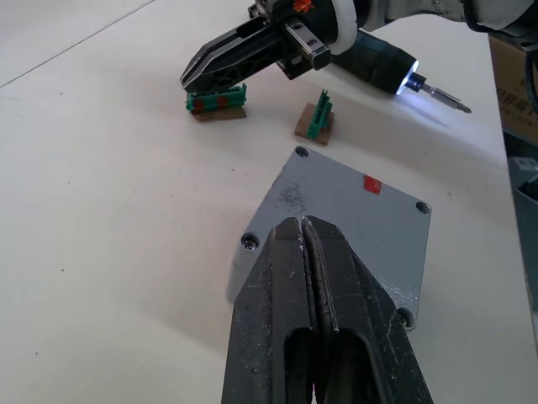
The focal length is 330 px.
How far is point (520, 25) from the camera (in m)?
0.22
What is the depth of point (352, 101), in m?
0.32
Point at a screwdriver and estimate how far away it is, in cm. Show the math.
Pixel: (380, 63)
Opposite edges: (397, 93), (414, 58)
Span in the image = sqrt((414 - 397)**2 + (93 - 58)**2) = 39 px
True span ~ 3.5 cm
Depth = focal length * true span / span in the image = 330 * 3.5 / 39 = 29.6 cm
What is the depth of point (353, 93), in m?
0.32
